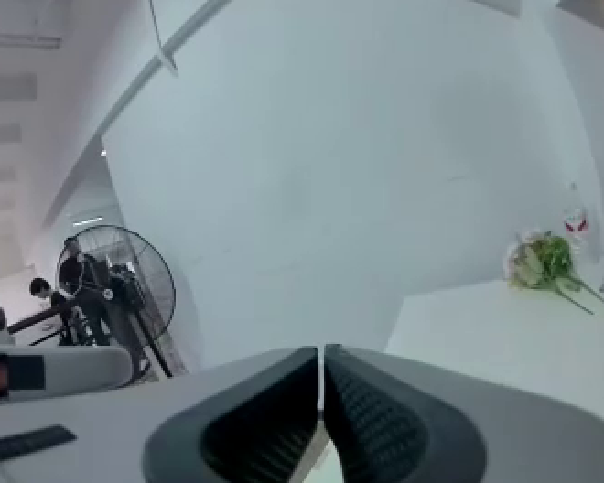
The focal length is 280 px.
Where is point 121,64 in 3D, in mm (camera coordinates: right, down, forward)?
(-1171, -1093, 1396)

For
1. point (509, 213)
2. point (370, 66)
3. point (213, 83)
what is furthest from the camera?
point (213, 83)

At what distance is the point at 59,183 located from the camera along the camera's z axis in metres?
2.442

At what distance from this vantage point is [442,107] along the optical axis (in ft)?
2.407

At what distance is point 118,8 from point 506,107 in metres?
2.300

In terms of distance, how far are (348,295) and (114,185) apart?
1877 mm

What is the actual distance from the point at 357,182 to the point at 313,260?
37.4cm

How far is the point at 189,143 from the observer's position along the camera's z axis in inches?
51.76

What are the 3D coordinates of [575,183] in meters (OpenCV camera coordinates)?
(0.687, -0.129, 0.507)

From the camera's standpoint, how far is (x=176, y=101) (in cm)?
129.0

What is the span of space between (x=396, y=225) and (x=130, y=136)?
5.614 feet

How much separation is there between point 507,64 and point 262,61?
894 millimetres

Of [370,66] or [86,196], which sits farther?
[86,196]

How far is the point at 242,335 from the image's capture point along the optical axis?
1531 mm

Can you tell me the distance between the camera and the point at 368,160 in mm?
902

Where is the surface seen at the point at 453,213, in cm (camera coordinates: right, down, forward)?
(48.1, -8.4, 81.0)

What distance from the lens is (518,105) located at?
2.023 feet

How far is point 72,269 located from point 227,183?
105.17 inches

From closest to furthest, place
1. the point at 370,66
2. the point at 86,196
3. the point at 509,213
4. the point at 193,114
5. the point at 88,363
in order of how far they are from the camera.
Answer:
the point at 88,363 < the point at 509,213 < the point at 370,66 < the point at 193,114 < the point at 86,196

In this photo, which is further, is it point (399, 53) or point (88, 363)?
point (399, 53)

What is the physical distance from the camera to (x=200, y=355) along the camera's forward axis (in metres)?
1.852

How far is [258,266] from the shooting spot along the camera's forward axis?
1.300 metres

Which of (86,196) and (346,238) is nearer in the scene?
(346,238)
